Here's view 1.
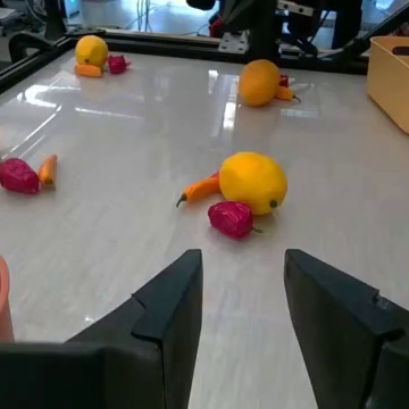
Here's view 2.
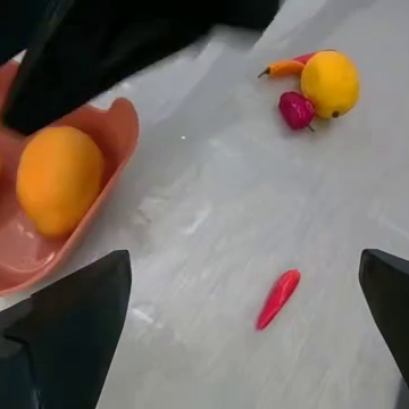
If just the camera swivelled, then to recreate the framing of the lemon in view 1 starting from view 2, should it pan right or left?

Right.

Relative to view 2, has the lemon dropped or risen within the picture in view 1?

Dropped.

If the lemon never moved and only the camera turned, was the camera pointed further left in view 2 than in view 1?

Yes.

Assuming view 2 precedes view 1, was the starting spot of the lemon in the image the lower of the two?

No.

